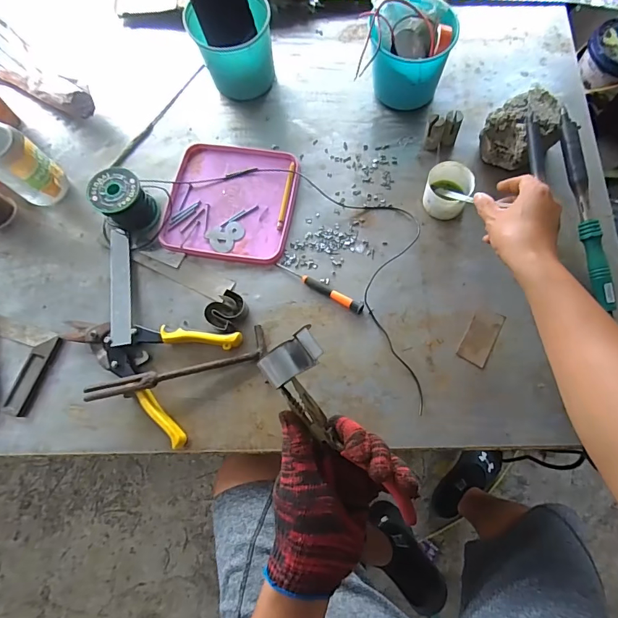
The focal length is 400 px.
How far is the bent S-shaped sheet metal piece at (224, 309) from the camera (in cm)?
54.7
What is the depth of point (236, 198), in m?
0.61
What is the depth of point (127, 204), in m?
0.55
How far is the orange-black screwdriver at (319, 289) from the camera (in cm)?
56.6
